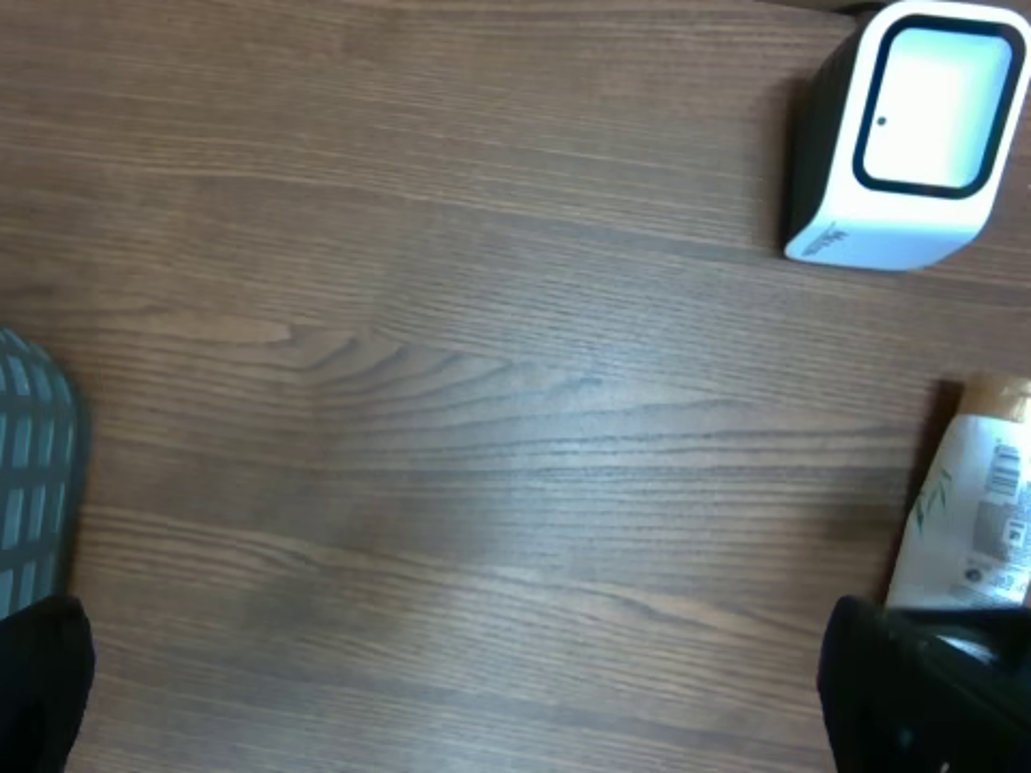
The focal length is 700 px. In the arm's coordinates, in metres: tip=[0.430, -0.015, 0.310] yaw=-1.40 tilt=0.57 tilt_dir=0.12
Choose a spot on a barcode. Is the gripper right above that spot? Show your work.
Barcode: pixel (1004, 482)
Going straight down, the gripper lands at: (424, 506)
Offset right in the picture: about 0.310 m
Offset up in the picture: about 0.020 m
Picture right, in the arm's axes = (cos(yaw), sin(yaw)) = (cos(-1.40), sin(-1.40)) = (0.170, -0.985)
Picture up, in the arm's axes = (-sin(yaw), cos(yaw)) = (0.985, 0.170)
Move = offset right * picture right + offset up * picture up = 0.310 * (0.170, -0.985) + 0.020 * (0.985, 0.170) = (0.072, -0.302) m
Goal = tip + move = (0.430, -0.015) + (0.072, -0.302) = (0.502, -0.317) m
Distance to move = sqrt(0.072^2 + (-0.302)^2) = 0.310 m
Lined up (within 0.02 m)? 0.310 >= 0.02, so no
